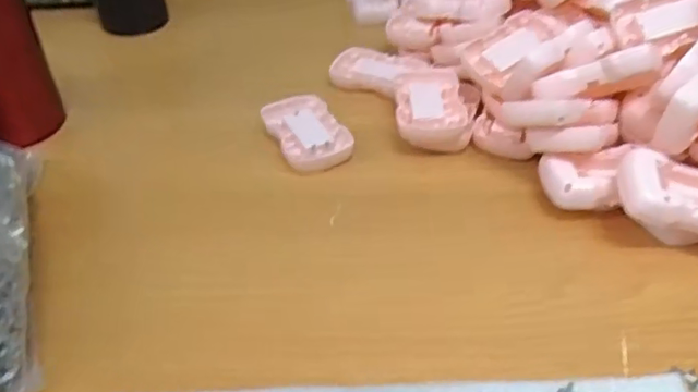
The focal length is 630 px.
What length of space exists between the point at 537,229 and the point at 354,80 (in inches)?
9.38

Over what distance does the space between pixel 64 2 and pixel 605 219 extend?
61.7 centimetres

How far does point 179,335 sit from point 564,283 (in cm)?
24.7

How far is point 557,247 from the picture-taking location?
1.420ft

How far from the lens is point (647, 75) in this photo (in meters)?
0.44

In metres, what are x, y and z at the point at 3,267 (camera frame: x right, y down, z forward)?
(-0.197, 0.041, 0.359)

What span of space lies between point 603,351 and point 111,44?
0.57 metres

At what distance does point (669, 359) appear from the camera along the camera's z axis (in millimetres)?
368

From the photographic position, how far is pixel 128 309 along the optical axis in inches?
15.43

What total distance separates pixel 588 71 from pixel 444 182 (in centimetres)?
13.1

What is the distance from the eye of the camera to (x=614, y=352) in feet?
1.21

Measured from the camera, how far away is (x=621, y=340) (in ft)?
1.23

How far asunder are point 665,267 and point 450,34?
28.8 centimetres

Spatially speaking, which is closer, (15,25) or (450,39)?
(15,25)

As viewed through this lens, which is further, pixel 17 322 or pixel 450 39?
pixel 450 39

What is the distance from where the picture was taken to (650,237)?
1.442ft

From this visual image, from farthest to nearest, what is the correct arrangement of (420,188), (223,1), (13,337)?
(223,1) > (420,188) > (13,337)

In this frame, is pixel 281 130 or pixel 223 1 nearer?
pixel 281 130

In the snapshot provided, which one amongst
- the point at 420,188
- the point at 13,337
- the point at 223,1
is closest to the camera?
the point at 13,337

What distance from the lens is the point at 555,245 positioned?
1.425ft

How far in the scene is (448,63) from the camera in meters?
0.59

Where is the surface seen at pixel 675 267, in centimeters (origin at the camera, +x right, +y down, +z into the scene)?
(21.5, 4.7, 41.6)

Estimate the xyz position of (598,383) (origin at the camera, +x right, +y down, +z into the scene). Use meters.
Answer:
(0.134, 0.101, 0.340)
